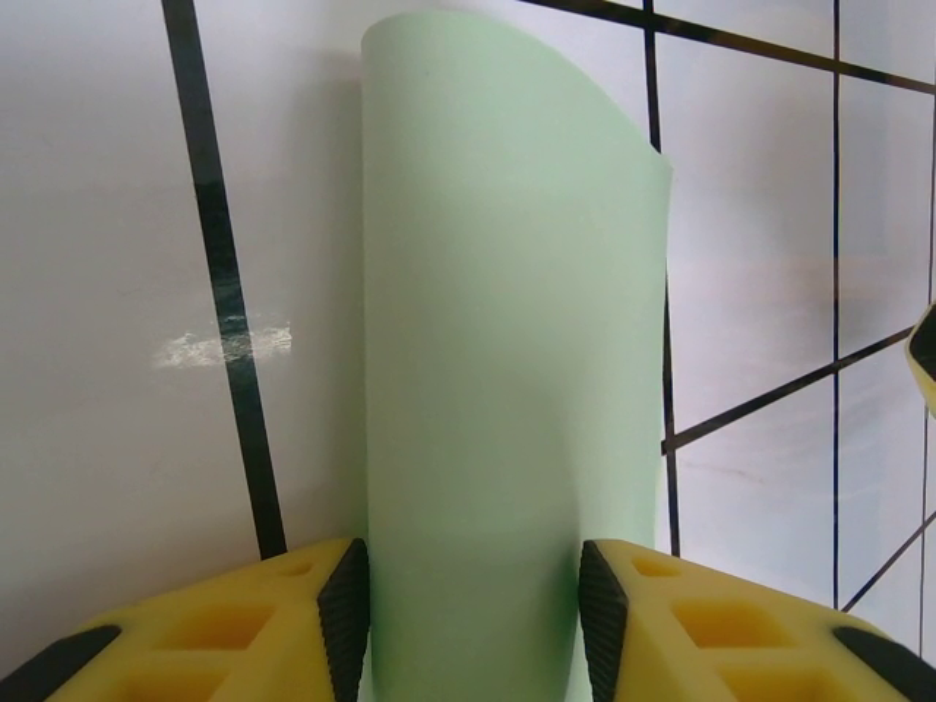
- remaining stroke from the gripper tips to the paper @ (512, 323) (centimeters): 1
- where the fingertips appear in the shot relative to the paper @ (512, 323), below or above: below
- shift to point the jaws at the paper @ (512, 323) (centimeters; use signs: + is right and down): [+1, -4]
